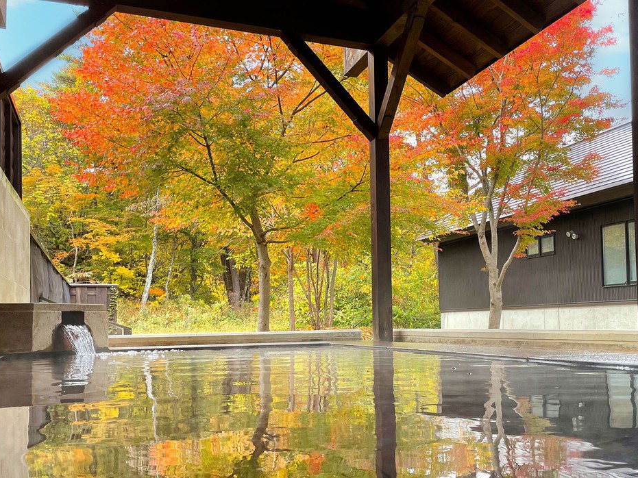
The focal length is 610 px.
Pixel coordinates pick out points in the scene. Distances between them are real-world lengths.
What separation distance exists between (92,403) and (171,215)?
893 cm

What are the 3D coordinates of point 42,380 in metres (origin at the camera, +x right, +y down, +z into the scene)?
(-1.39, 0.71, 3.17)

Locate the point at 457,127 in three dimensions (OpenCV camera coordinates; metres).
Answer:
(2.40, -1.93, 10.40)

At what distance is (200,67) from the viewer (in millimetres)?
9587

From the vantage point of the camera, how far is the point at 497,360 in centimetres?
406

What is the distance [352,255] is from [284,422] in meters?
9.13

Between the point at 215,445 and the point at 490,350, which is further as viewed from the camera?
the point at 490,350

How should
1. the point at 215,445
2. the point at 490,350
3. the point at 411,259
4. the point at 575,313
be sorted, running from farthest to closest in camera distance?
the point at 411,259
the point at 575,313
the point at 490,350
the point at 215,445

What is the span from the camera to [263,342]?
890cm

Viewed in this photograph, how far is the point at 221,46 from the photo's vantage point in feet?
31.6

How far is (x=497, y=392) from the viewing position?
224cm

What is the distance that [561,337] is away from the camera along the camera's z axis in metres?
5.48

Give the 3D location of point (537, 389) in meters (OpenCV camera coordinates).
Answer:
(0.86, 0.59, 2.33)

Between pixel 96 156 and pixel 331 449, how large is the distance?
415 inches

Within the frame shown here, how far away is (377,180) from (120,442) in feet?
19.1

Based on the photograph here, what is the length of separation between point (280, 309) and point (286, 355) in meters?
14.7

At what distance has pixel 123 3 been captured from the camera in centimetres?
595

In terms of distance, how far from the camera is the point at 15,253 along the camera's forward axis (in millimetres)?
7570

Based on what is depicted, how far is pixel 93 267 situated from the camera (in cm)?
2101

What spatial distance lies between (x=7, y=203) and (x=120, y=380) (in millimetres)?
4824

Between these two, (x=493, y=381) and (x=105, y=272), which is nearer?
(x=493, y=381)

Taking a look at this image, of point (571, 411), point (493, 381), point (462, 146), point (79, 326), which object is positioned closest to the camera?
point (571, 411)

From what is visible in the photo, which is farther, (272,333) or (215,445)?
(272,333)
